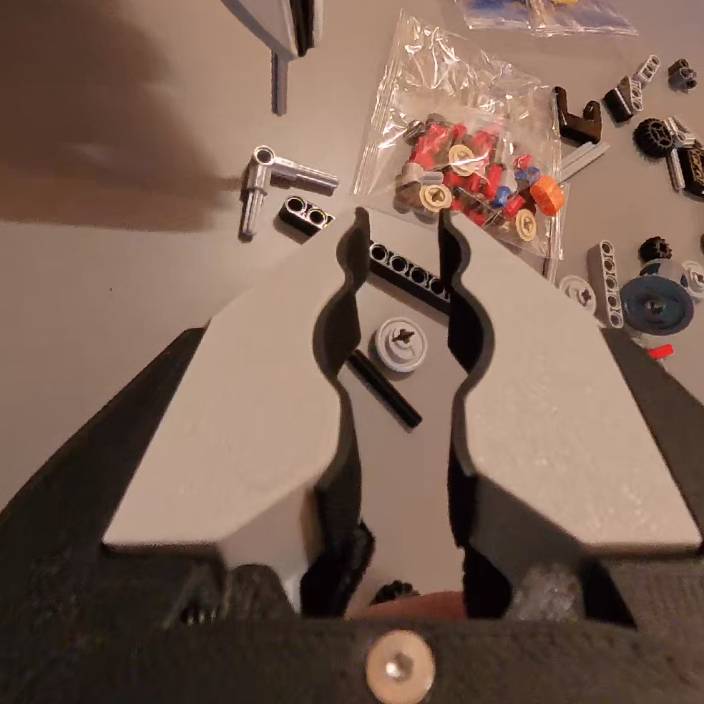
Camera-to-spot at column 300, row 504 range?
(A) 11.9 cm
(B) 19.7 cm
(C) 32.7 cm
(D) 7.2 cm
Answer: D
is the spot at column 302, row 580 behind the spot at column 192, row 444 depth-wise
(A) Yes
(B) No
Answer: A
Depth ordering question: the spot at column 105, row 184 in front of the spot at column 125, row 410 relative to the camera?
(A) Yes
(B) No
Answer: B
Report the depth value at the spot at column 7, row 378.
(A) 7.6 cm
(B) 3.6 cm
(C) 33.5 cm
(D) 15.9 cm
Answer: D
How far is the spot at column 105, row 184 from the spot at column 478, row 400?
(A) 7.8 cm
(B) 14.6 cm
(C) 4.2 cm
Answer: B
